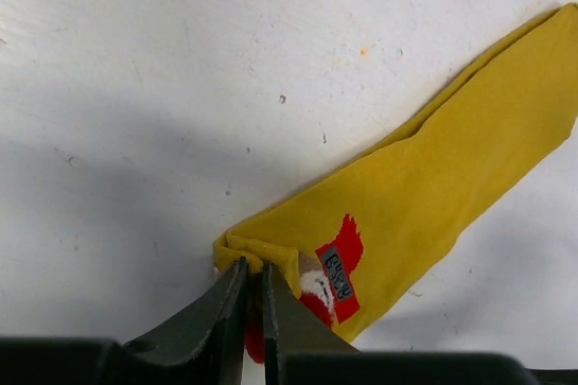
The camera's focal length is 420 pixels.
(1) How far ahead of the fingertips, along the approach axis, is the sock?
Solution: 0.025 m
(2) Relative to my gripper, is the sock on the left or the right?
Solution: right
